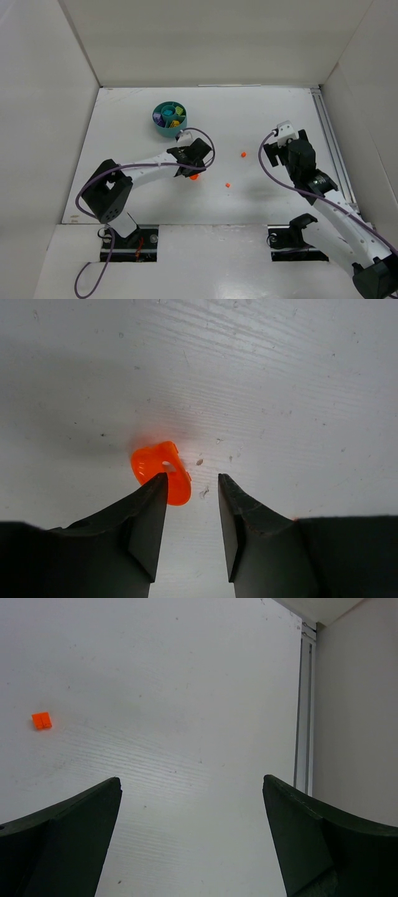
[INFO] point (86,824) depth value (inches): 4.1
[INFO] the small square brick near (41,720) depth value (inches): 10.4
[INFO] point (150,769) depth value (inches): 12.5
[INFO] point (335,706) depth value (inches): 19.6
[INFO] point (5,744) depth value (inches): 10.1
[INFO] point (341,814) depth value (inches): 3.4
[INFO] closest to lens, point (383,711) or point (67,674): point (67,674)
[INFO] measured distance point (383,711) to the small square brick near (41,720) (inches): 19.8
